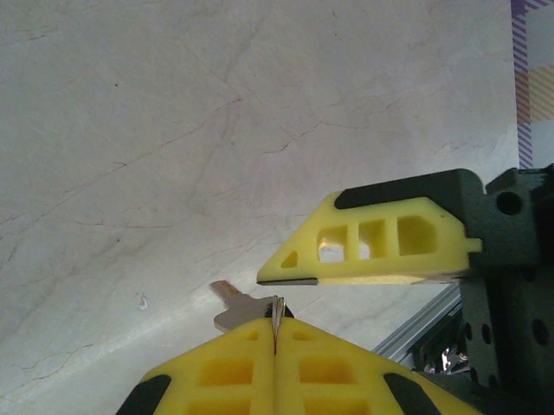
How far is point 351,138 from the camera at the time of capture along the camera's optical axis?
323 millimetres

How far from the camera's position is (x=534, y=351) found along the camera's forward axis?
91 millimetres

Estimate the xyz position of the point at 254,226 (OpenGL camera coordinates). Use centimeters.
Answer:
(-1.4, -1.5, -27.0)

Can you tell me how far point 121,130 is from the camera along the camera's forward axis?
21.1cm

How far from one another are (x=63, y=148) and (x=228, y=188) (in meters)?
0.109

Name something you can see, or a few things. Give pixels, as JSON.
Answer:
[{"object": "small silver key", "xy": [232, 304]}]

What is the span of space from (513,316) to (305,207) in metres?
0.206

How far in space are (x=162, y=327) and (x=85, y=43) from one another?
186 millimetres

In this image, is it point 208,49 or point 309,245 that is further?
point 208,49

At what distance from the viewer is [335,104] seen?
30.9 cm

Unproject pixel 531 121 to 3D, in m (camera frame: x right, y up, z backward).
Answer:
(0.448, 0.150, -0.579)

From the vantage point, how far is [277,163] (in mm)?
278

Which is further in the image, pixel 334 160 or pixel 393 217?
pixel 334 160

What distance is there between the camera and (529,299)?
9.1 cm

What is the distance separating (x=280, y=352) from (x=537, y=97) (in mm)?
695

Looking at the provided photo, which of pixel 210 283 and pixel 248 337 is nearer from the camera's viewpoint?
pixel 248 337

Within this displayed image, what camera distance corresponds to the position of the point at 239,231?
0.863 feet

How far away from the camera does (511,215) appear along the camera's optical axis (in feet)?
0.274
